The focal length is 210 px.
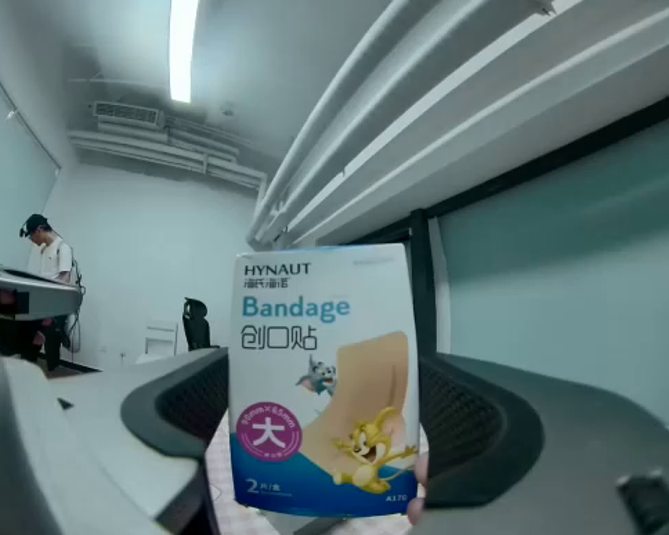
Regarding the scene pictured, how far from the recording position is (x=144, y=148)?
1756 millimetres

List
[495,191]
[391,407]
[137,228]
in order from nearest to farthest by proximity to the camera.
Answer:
[391,407] → [495,191] → [137,228]

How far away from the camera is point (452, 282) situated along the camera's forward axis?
3.738ft

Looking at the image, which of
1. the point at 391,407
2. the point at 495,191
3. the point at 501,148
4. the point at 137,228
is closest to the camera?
the point at 391,407

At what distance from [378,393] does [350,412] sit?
0.012 metres

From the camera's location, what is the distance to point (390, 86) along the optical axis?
671 millimetres

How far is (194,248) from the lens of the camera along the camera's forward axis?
237.1 centimetres

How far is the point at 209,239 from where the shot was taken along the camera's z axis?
8.183 feet

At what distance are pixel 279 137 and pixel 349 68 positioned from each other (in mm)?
2132

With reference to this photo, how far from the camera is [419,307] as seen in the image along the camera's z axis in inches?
48.23

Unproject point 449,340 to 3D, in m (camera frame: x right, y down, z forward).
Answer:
(0.670, 0.430, 1.116)

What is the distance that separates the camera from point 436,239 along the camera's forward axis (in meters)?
1.245

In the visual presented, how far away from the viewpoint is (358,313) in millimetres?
80

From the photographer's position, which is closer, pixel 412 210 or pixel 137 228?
pixel 412 210

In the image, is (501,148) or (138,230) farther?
(138,230)

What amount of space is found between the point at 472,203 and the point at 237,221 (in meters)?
2.766

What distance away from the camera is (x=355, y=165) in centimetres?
124.3

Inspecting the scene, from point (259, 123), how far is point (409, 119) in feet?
6.873

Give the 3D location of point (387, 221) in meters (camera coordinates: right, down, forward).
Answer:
(0.392, -0.330, 1.484)

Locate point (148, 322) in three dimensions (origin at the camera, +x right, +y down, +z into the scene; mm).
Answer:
(-2205, 707, 1943)

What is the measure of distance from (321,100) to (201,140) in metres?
2.252

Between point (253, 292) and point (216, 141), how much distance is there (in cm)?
306.3
